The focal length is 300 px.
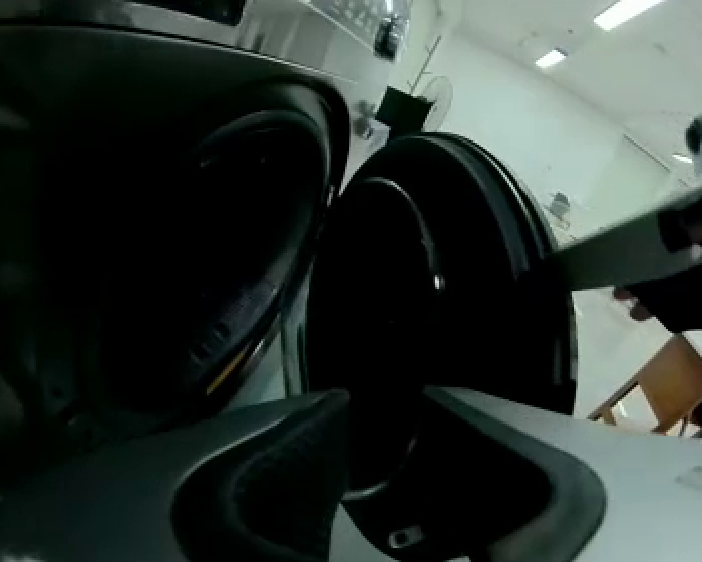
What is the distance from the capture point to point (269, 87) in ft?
0.59

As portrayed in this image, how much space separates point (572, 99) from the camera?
3.59 m

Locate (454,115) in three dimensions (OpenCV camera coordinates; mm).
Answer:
(1695, -2756, 4382)

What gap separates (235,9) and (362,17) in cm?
16.8

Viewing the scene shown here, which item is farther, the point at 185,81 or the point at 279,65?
the point at 279,65

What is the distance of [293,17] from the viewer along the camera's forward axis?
0.15m

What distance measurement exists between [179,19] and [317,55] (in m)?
0.14

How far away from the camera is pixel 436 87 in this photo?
105.45 inches

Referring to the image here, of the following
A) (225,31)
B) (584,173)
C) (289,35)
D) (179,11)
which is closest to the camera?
(179,11)

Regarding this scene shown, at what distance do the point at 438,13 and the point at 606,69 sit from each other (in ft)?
8.27

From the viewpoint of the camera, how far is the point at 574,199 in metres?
4.15

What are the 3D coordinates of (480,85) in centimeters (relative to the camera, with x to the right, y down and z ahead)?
(208.1, -319.2, 403.8)

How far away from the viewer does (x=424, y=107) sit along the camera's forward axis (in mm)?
1744

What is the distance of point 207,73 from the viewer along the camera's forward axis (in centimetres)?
13.0

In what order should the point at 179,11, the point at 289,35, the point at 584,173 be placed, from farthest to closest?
the point at 584,173 > the point at 289,35 > the point at 179,11

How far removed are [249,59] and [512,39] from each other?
5232 millimetres

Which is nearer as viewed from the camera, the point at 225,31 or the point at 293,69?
the point at 225,31

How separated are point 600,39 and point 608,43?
10.2cm

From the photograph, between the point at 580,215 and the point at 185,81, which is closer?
the point at 185,81

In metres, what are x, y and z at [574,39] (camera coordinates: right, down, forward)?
(2.643, -2.864, 2.343)

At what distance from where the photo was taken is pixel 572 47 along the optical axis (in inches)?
99.18

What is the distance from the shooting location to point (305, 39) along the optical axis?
0.18m

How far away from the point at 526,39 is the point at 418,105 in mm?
3281
